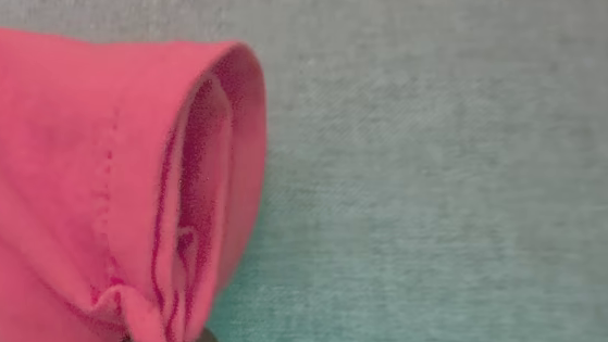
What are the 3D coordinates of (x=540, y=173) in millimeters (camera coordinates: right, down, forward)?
(50, 2, 135)

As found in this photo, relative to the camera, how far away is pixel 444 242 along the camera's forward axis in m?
0.124

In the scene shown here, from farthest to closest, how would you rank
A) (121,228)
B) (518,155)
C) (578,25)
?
(578,25) > (518,155) > (121,228)

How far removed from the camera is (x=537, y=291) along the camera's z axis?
4.82 inches

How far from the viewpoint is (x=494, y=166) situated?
5.29 inches

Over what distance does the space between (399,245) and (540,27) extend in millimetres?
68

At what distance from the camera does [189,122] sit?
0.336 feet

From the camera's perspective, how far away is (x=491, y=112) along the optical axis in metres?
0.141

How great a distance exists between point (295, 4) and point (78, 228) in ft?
0.267

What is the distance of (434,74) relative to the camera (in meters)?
0.143

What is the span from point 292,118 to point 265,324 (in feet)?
0.158

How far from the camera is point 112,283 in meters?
0.092

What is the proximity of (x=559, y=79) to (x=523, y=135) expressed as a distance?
18mm

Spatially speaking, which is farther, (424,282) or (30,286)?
(424,282)

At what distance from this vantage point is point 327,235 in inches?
4.72

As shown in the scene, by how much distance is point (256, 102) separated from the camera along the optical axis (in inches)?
4.31

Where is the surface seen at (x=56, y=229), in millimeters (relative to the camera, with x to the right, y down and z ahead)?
(-46, 10, 95)

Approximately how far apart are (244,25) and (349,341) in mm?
80

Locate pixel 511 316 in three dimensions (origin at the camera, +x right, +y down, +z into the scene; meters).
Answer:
(0.042, 0.030, 0.119)

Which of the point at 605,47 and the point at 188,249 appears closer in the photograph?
the point at 188,249

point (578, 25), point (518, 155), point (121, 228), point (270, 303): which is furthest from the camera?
point (578, 25)

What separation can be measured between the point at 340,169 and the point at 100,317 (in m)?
0.063

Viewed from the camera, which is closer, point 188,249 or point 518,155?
point 188,249
